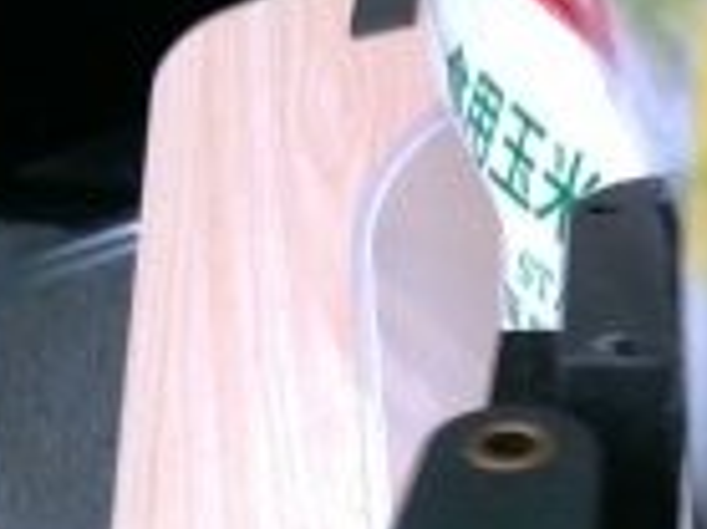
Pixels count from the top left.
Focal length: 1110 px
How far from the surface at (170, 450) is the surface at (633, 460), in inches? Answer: 9
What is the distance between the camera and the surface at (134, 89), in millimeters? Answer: 1105
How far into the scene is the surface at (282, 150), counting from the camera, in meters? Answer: 0.34
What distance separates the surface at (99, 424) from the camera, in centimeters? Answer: 121
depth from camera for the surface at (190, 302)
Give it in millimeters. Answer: 325
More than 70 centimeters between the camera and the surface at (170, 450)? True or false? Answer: false
